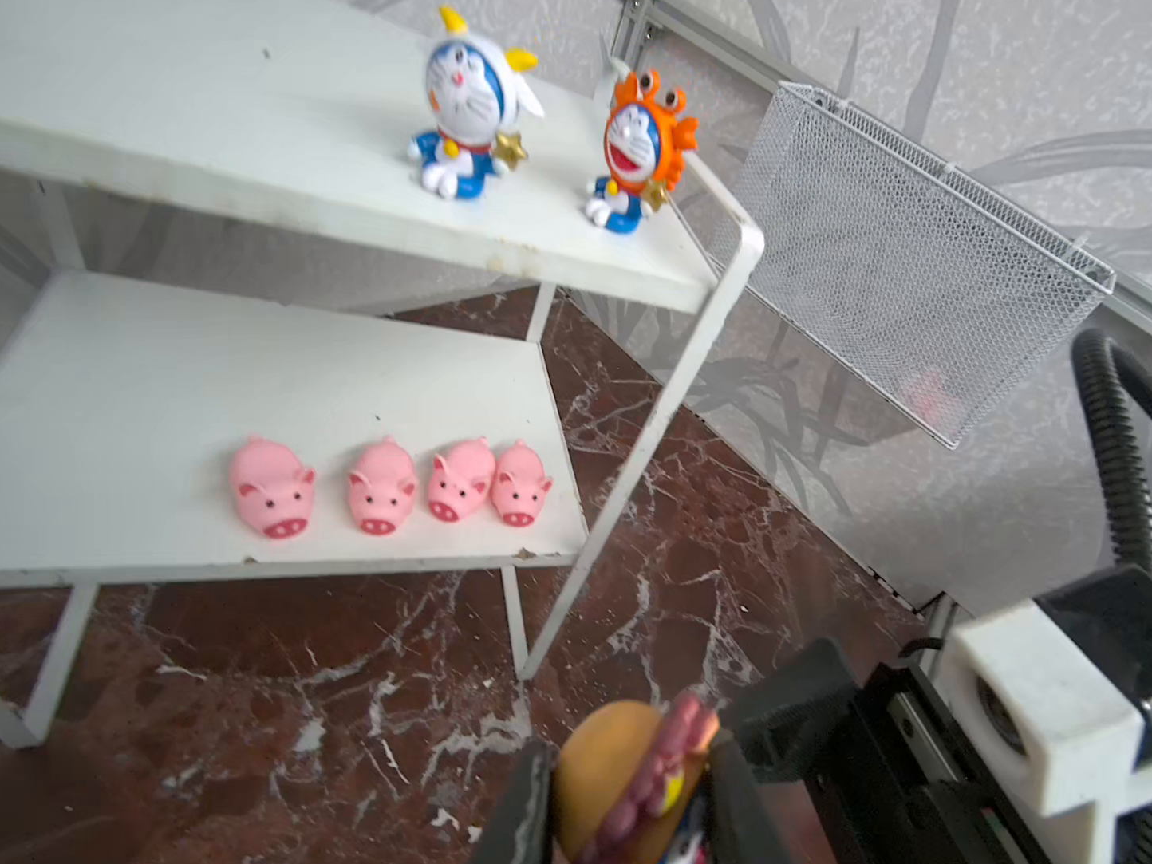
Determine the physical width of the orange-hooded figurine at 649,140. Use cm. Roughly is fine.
3 cm.
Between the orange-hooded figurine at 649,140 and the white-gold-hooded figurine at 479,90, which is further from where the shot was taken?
The orange-hooded figurine.
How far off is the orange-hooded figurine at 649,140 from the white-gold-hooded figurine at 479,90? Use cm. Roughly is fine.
6 cm.
